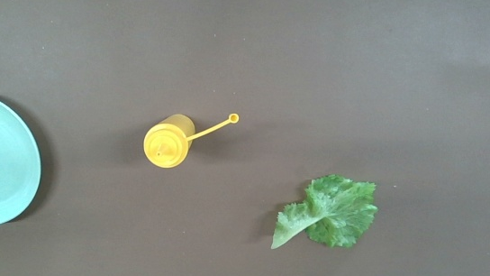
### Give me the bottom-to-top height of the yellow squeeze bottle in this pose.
14.9 cm

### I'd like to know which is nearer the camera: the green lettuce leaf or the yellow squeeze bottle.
the yellow squeeze bottle

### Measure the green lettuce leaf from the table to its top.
4.1 cm

